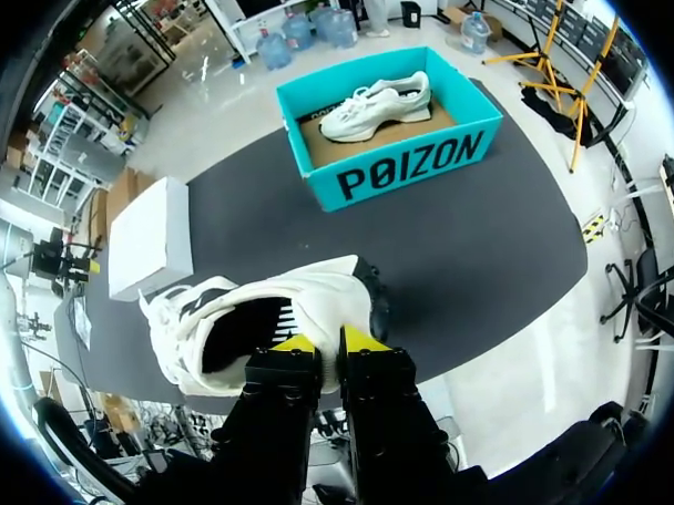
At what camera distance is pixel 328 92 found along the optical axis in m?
0.485

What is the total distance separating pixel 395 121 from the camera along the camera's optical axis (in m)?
0.516

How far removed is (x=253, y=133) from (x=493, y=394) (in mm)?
2438

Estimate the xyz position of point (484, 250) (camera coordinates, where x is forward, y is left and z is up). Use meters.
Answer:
(0.424, -0.311, 0.001)

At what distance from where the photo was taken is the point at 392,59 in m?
0.417

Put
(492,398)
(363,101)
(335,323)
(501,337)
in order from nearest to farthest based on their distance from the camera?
(335,323)
(501,337)
(363,101)
(492,398)

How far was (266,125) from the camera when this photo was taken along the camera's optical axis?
5.219ft

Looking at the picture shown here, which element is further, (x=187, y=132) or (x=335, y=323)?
(x=187, y=132)

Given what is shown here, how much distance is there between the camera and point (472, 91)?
34.8cm

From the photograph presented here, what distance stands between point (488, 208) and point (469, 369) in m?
0.978

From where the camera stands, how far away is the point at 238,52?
71.63 inches

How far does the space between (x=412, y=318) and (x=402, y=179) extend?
279 millimetres

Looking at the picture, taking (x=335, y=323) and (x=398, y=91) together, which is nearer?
(x=335, y=323)

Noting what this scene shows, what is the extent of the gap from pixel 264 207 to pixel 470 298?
1.655 feet

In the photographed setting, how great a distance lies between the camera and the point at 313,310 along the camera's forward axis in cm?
11.5

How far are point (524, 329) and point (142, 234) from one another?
5.773 feet

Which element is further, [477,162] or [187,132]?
[187,132]

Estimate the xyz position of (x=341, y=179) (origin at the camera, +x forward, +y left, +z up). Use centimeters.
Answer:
(39.4, -0.9, 12.6)

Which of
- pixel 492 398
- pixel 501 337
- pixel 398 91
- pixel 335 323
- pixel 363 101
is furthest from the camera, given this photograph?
pixel 492 398

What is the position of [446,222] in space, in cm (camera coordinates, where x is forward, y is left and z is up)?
(45.2, -22.9, 6.2)

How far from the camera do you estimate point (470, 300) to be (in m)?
0.412

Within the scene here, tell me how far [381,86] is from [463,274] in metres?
0.455

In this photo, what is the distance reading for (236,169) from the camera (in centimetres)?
58.7
